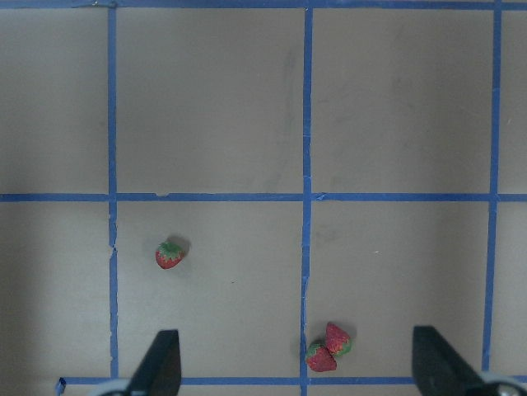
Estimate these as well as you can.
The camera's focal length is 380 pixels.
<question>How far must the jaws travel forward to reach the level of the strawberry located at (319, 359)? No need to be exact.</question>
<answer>291 mm</answer>
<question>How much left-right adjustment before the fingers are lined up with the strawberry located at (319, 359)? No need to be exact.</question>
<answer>51 mm right</answer>
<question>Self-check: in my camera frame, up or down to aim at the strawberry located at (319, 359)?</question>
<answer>Down</answer>
